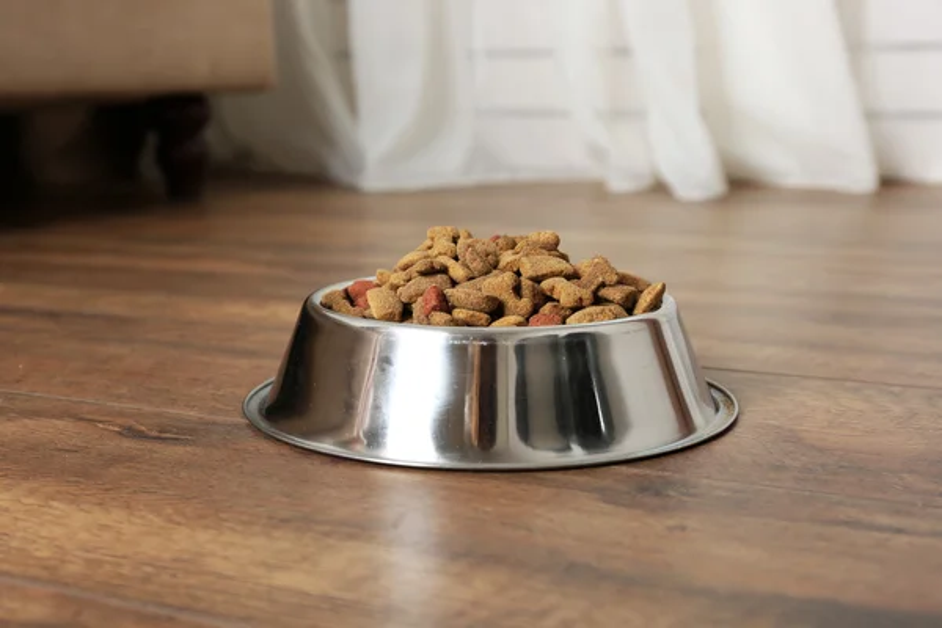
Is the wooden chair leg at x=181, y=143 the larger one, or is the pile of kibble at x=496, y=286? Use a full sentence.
When sizing up the wooden chair leg at x=181, y=143 and the pile of kibble at x=496, y=286, the larger one is the pile of kibble.
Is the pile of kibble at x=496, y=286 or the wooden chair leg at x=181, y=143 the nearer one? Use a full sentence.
Looking at the pile of kibble at x=496, y=286 and the wooden chair leg at x=181, y=143, the camera sits closer to the pile of kibble.
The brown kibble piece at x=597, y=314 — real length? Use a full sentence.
The object referred to as the brown kibble piece at x=597, y=314 is roughly 2.6 cm long.
